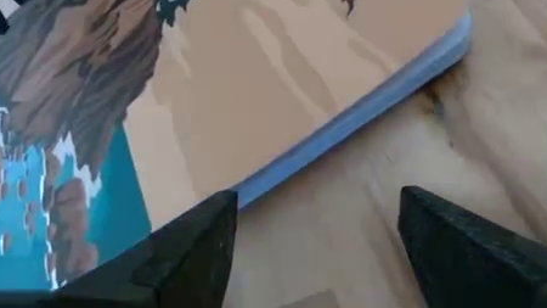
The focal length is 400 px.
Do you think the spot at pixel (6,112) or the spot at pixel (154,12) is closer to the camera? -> The spot at pixel (154,12).
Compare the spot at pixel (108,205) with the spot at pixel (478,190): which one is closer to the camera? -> It's the spot at pixel (478,190).
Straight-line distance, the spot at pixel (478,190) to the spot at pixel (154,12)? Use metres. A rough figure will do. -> Estimated: 0.12 m.
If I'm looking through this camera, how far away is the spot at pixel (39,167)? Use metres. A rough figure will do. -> Approximately 0.15 m.
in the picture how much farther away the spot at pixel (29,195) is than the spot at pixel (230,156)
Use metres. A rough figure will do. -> The spot at pixel (29,195) is 0.03 m farther back.
